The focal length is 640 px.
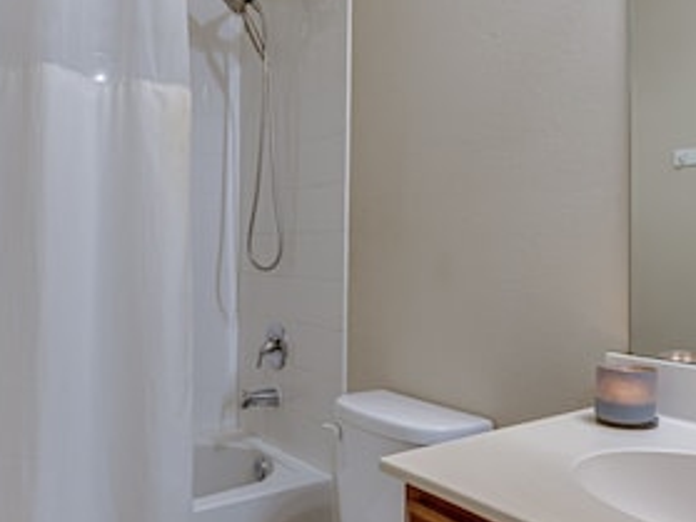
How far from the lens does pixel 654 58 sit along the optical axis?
1136 mm

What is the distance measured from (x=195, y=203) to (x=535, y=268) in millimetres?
1483

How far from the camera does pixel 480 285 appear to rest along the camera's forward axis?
1498 millimetres

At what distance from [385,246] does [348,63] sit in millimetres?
586

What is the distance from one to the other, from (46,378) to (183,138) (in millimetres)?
666

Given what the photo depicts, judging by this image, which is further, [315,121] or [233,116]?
[233,116]

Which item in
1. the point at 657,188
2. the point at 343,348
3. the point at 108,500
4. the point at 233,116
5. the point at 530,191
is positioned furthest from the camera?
the point at 233,116

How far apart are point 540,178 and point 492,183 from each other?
0.44ft

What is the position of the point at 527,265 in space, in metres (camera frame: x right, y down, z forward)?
(0.40, 0.01, 1.38)

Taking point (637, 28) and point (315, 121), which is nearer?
point (637, 28)

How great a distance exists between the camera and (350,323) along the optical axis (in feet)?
6.39

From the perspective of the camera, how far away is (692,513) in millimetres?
910

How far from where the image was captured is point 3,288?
1.53 m

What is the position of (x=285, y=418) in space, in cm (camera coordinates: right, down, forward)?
(-21, 53, 225)

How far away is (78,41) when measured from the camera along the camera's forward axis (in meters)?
1.55

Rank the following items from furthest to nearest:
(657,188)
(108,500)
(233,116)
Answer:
(233,116) > (108,500) > (657,188)

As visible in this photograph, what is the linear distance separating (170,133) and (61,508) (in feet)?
3.06

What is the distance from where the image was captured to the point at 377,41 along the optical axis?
5.89 feet

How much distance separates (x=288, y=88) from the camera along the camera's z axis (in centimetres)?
224

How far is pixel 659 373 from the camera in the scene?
112cm

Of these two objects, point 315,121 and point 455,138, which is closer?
point 455,138

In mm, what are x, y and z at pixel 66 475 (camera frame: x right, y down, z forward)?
(-653, 496, 1564)

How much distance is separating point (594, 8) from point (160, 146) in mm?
1083
